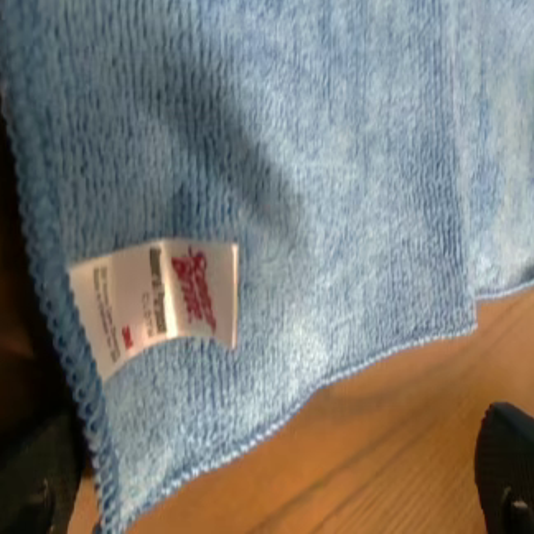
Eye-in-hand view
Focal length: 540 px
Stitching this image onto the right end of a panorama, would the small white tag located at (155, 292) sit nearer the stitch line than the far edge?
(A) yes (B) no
(A)
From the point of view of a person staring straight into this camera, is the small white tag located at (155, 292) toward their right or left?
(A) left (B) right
(B)
